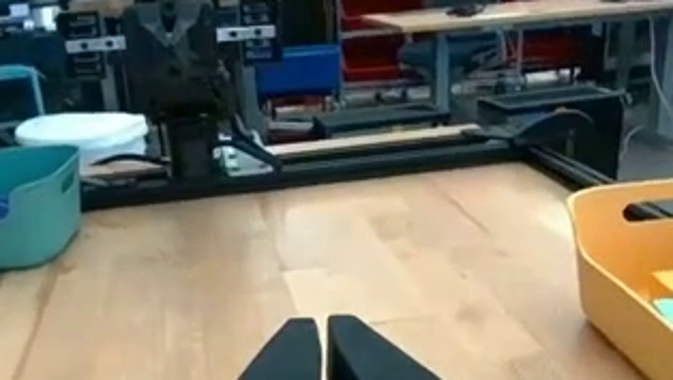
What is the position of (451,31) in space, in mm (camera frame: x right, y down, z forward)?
(487, -687, 3162)

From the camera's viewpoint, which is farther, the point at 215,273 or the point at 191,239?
the point at 191,239

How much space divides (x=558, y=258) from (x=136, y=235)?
0.37 metres

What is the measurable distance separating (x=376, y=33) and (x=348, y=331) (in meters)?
3.66

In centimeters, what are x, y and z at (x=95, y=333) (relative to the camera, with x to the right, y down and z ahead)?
(-17.1, 10.2, 47.4)

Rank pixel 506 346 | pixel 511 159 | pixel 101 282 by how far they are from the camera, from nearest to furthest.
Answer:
pixel 506 346 < pixel 101 282 < pixel 511 159

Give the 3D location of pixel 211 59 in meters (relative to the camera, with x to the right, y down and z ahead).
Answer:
(-0.102, -0.105, 0.562)

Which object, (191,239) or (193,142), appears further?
(193,142)

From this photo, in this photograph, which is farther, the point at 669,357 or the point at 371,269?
the point at 371,269

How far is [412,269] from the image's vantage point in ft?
1.83

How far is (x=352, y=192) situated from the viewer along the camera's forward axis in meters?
0.74

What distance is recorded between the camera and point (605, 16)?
3.20m

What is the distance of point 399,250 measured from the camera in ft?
1.95

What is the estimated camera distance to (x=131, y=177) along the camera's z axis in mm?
763

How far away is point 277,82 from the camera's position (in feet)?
11.06

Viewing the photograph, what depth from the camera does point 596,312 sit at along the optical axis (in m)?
0.45

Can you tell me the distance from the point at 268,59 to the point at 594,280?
31.8 cm

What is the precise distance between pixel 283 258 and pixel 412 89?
10.469 ft

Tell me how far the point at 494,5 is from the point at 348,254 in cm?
322.6

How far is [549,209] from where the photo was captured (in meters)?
0.67

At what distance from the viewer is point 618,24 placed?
145.90 inches

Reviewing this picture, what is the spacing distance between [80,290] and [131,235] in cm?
12.1

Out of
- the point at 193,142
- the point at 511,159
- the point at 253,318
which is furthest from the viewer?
the point at 511,159
